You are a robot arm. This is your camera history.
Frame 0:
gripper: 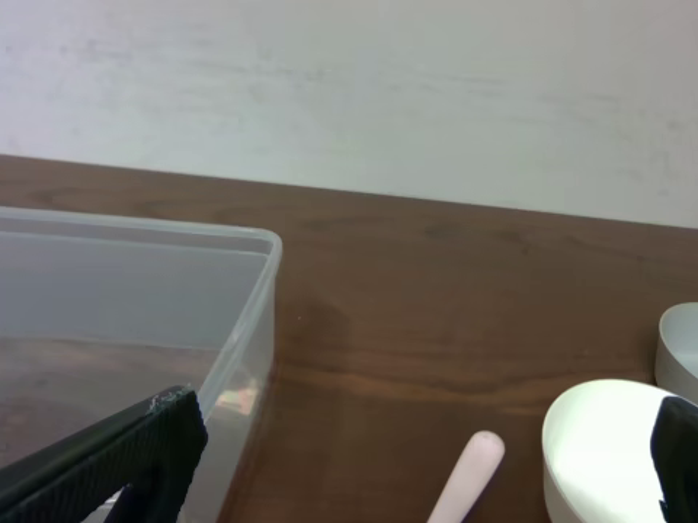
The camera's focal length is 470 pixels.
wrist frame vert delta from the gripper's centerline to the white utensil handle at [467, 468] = 15.3 centimetres down
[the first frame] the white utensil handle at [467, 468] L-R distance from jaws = 2.7 centimetres to the right
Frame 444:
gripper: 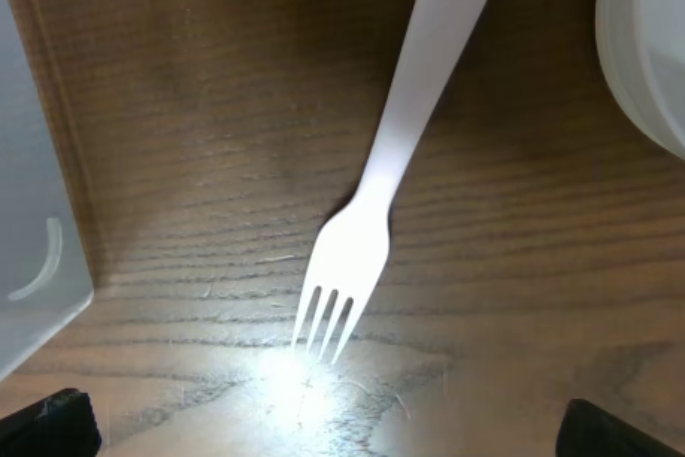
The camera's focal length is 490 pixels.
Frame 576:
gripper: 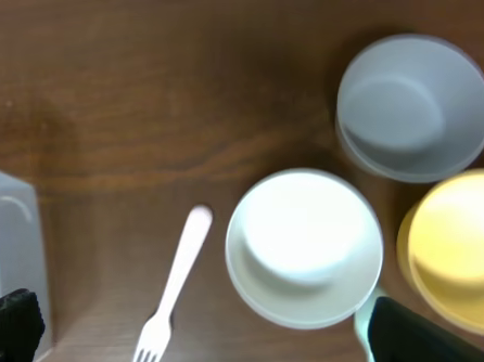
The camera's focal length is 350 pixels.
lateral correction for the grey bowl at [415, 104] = right
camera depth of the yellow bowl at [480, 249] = 30.0 centimetres
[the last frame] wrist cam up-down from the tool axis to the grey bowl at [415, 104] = 1.3 centimetres up
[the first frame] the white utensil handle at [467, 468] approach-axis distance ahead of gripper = 12.6 centimetres
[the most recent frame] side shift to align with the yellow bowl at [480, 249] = 24.1 centimetres to the right
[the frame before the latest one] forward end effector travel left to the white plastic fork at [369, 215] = 8.5 centimetres
